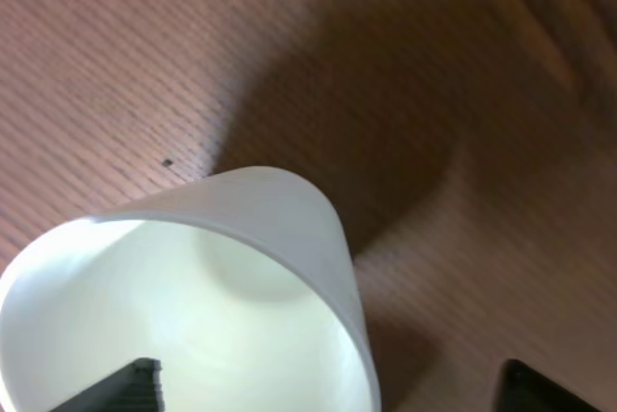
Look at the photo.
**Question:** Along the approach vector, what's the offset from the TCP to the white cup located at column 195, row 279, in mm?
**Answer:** 55

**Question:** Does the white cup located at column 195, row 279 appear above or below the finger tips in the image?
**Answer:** above

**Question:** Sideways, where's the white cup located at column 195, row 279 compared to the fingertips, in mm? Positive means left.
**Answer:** +43

